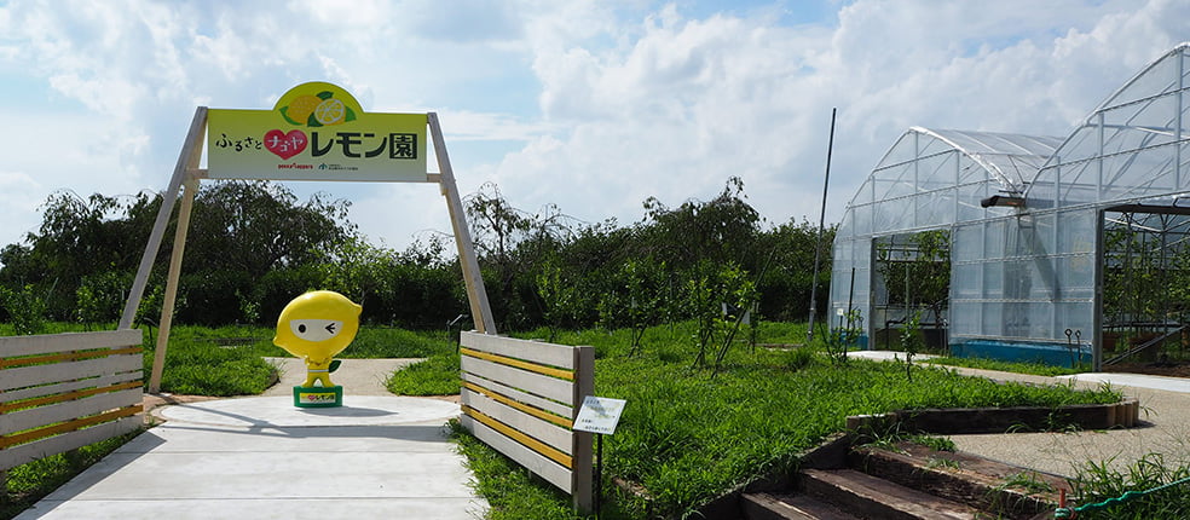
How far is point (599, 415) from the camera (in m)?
5.246
